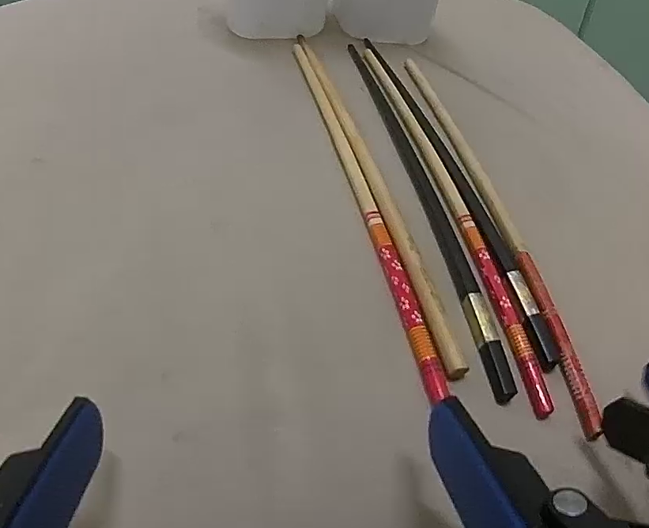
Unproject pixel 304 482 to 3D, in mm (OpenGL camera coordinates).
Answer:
(-4, -61, -126)

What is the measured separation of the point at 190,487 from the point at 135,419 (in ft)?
0.088

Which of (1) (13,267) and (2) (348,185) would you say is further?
(2) (348,185)

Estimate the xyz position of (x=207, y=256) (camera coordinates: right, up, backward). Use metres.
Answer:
(-0.042, 0.003, -0.173)

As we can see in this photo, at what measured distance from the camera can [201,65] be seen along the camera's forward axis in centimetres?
26.1

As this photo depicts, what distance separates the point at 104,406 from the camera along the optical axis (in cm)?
13.2

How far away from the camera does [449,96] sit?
0.267 m

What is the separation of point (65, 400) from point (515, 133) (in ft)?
0.823

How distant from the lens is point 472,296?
169 millimetres

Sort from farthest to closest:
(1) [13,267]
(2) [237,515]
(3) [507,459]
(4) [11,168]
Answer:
(4) [11,168] → (1) [13,267] → (2) [237,515] → (3) [507,459]

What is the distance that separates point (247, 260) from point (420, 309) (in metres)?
0.064

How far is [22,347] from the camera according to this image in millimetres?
140

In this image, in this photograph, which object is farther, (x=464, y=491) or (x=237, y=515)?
(x=237, y=515)

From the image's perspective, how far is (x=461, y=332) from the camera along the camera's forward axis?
0.539 feet

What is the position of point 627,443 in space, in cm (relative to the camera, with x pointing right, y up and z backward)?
(9.5, -5.3, -12.1)

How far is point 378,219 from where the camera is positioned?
0.189 metres

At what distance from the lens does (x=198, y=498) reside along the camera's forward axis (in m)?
0.119

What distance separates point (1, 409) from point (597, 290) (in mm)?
230

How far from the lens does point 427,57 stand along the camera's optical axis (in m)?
0.298

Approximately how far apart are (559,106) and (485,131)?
0.084 metres

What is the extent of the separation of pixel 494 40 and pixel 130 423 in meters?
0.358

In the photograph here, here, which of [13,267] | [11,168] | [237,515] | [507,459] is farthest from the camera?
[11,168]

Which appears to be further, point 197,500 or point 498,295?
point 498,295
